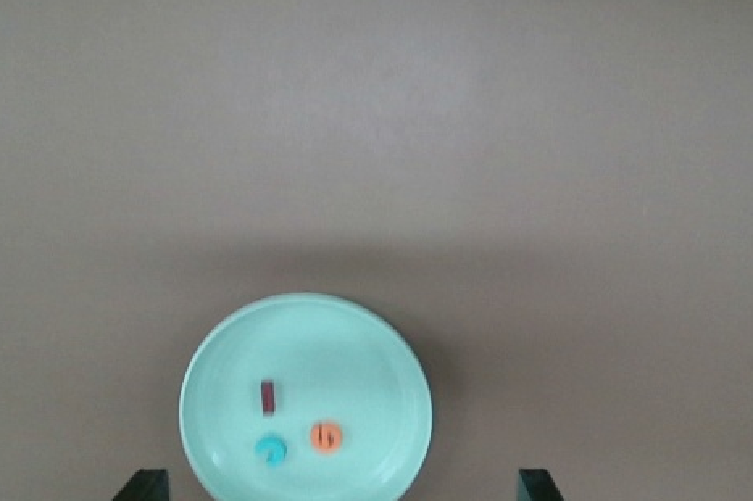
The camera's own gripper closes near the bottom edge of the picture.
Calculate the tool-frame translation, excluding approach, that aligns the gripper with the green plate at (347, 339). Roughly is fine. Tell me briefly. You'd move 2 cm to the left and 4 cm down.
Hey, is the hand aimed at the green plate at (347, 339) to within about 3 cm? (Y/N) N.
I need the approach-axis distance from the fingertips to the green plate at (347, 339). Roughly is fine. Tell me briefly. Roughly 33 cm ahead of the tips.
